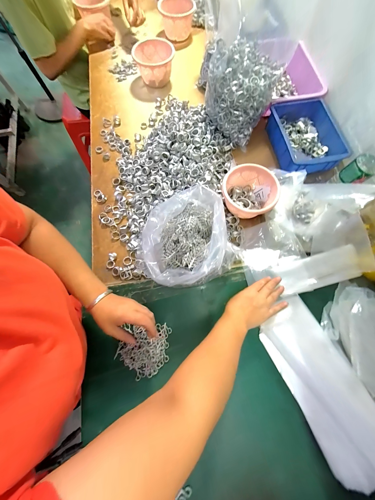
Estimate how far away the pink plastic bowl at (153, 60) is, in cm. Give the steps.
Endpoints: (156, 37), (156, 88)
Physical size: about 19.6 cm
Apparent size = 88 - 37 = 51 px
Focal length: about 180 px
Depth = focal length * physical size / apparent size = 180 * 19.6 / 51 = 69.2 cm
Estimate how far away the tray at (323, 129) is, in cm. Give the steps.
Endpoints: (268, 136), (344, 136)
Physical size: about 24.8 cm
Apparent size = 344 - 268 = 76 px
Depth = focal length * physical size / apparent size = 180 * 24.8 / 76 = 58.7 cm
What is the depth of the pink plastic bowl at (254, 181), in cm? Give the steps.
Endpoints: (221, 191), (280, 191)
Physical size: about 16.6 cm
Apparent size = 280 - 221 = 59 px
Depth = focal length * physical size / apparent size = 180 * 16.6 / 59 = 50.6 cm
